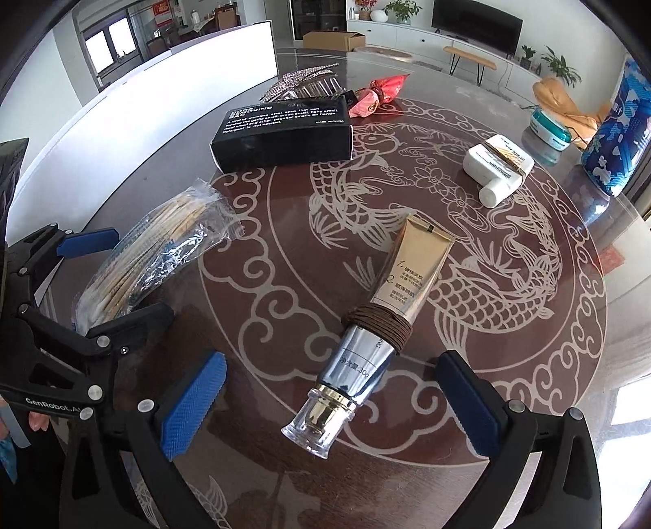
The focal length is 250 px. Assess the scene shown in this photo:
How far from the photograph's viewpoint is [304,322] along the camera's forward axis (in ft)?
0.410

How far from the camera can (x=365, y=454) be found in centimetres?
9.5

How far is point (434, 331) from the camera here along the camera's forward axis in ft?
0.393

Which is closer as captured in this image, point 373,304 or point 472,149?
point 373,304

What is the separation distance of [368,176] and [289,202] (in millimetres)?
60

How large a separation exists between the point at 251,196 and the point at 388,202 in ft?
0.313

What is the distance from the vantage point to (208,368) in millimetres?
92

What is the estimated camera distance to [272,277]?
137 mm

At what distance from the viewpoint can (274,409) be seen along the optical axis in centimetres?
10.6

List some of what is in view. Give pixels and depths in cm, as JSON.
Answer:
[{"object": "table", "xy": [467, 467], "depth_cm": 8.6}, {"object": "gold tube", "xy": [412, 271], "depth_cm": 12.0}]

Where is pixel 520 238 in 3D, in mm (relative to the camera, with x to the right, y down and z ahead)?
(141, -31, 144)

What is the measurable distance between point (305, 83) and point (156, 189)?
0.165 m

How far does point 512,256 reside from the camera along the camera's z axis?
0.451 feet

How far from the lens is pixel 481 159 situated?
15.6 centimetres

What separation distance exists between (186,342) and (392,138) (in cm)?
22.2

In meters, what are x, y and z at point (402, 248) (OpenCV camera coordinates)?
(0.039, -0.017, 0.131)

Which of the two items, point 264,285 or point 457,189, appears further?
point 457,189

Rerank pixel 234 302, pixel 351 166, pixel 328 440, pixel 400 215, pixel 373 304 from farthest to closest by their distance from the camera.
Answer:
pixel 351 166, pixel 400 215, pixel 234 302, pixel 373 304, pixel 328 440
